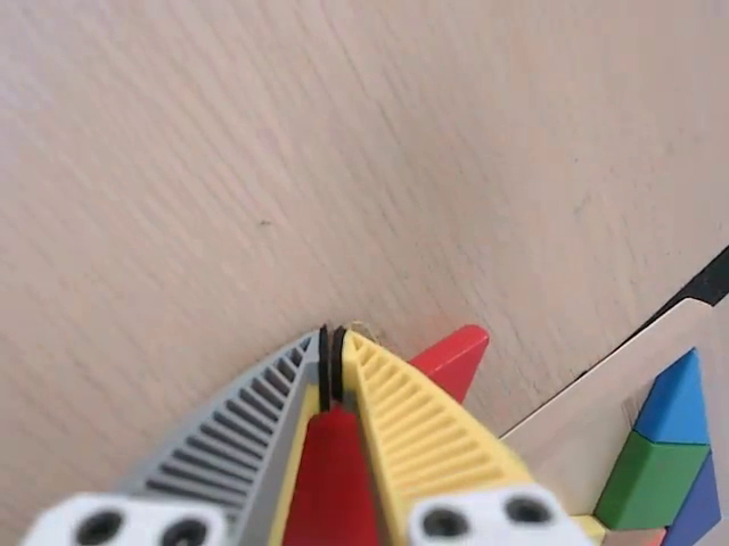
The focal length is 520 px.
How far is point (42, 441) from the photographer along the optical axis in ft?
0.354

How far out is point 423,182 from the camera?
4.99 inches

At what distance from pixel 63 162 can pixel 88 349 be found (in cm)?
3.8

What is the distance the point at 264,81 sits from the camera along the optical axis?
4.14 inches

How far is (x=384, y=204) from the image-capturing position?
0.124m

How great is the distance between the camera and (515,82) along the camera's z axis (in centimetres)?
13.0

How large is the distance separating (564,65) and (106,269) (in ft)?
0.394

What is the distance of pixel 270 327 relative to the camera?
0.121 m

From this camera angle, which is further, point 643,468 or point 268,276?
point 643,468

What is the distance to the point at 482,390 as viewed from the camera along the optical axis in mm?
154

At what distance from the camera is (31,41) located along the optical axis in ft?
0.288

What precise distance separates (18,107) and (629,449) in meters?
0.200

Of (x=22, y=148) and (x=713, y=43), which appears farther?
(x=713, y=43)

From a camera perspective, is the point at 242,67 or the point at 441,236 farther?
the point at 441,236

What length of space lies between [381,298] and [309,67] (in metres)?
0.057

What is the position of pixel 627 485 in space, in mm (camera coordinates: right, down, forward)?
(95, 76, 179)

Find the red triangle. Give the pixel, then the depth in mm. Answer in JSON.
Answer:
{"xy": [457, 355], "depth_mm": 136}

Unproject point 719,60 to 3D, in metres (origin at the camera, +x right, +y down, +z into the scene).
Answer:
(0.113, -0.063, 0.158)
